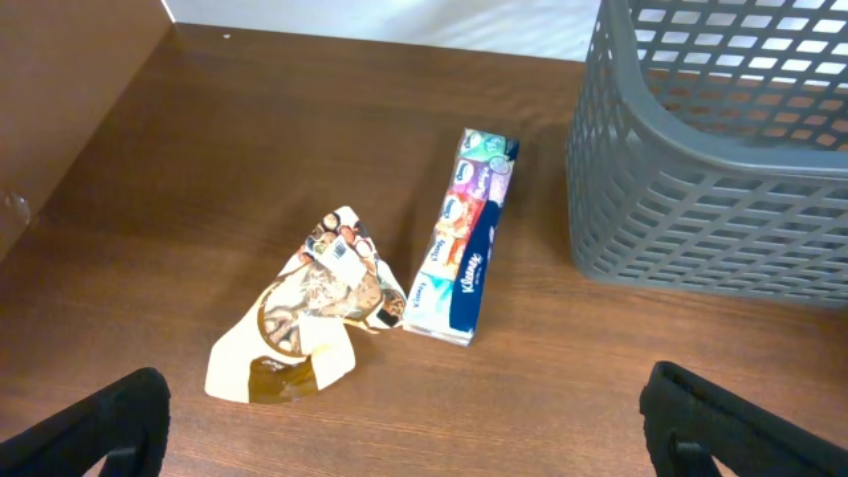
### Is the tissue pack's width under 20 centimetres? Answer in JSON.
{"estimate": true}

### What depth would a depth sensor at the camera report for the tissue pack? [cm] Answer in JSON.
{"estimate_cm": 46.9}

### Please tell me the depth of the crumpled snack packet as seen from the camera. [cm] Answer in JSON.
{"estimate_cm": 43.9}

